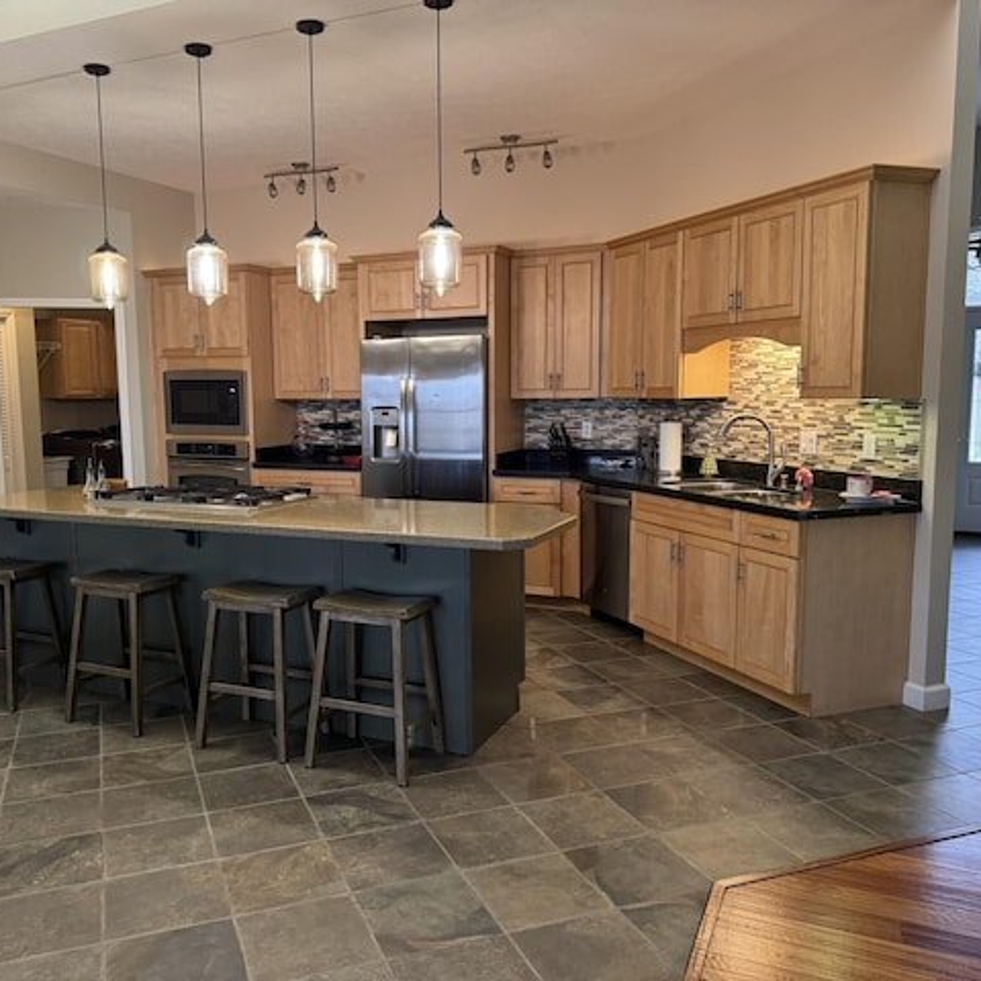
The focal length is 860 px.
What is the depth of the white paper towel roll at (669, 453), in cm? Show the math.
Edges: (671, 421), (668, 478)
Physical size ≈ 33.5 cm
Apparent size = √((671 − 668)² + (478 − 421)²) = 57 px
Depth = focal length × physical size ÷ apparent size = 860 × 33.5 ÷ 57 = 505.4 cm
